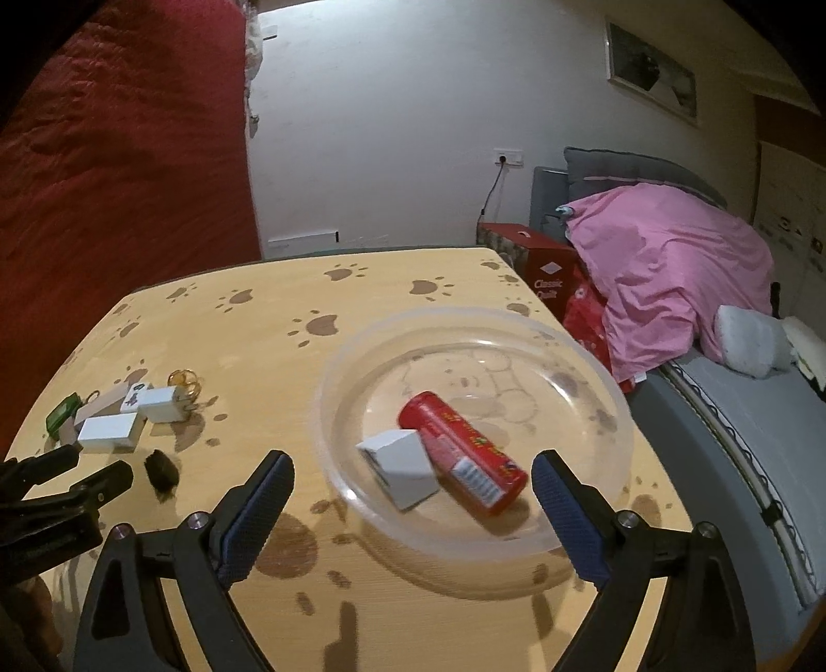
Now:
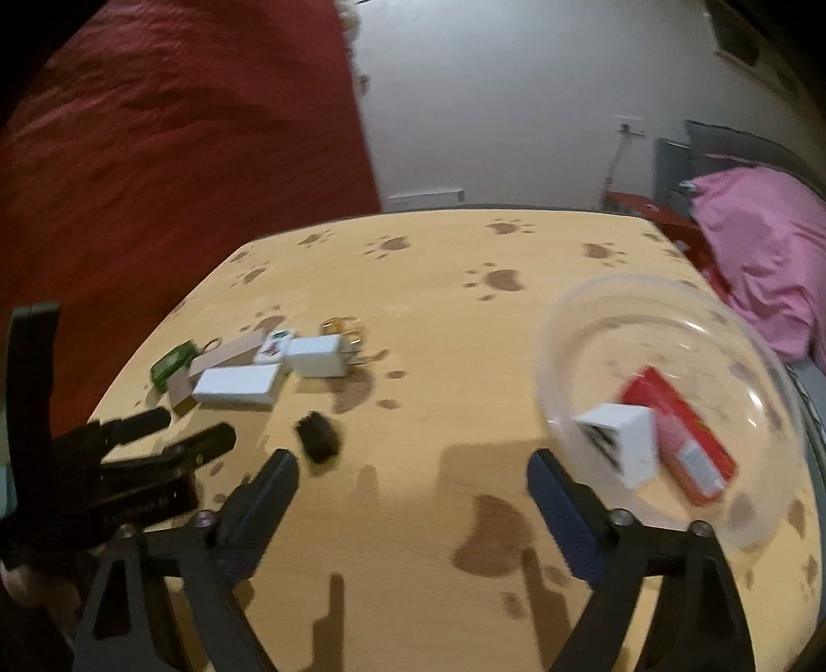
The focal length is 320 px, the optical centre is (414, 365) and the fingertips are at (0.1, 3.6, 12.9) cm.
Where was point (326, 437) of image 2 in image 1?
[163, 471]
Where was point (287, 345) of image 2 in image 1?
[142, 395]
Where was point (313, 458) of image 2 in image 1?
[157, 488]
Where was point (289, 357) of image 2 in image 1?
[143, 407]
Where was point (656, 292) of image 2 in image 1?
[463, 321]
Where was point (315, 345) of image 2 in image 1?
[160, 395]
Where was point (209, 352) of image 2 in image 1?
[90, 403]
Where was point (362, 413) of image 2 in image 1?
[194, 450]
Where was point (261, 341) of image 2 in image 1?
[126, 393]
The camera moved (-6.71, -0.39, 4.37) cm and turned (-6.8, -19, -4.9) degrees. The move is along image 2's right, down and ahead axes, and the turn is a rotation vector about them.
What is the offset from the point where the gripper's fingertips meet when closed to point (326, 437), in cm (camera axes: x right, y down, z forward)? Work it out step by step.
In image 1: (163, 471)
Lens distortion: too large to triangulate
Depth by eye: about 17.8 cm
Right of the camera: about -5.2 cm
Down from the camera: about 4.2 cm
Offset = (right, down, depth) - fingertips = (-5.2, 4.2, 17.8) - (0.1, 3.6, 12.9) = (-5.3, 0.6, 4.9) cm
Would closing now pinch that exact spot? no
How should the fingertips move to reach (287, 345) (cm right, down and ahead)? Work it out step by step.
In image 1: (142, 395)
Lens distortion: too large to triangulate
Depth by eye: about 24.9 cm
Right of the camera: about -10.5 cm
Down from the camera: about -1.7 cm
Offset = (right, down, depth) - fingertips = (-10.5, -1.7, 24.9) - (0.1, 3.6, 12.9) = (-10.6, -5.3, 12.0) cm
Would closing now pinch that exact spot? no
